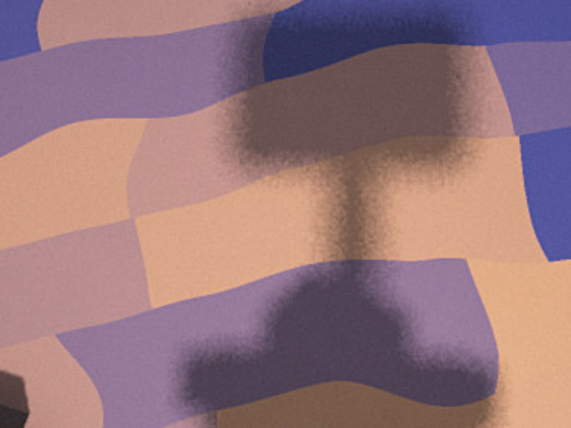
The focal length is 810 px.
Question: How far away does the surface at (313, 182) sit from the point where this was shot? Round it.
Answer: 28 cm

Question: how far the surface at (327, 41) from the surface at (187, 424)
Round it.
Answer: 14 cm

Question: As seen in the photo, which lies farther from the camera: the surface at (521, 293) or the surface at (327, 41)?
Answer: The surface at (327, 41)

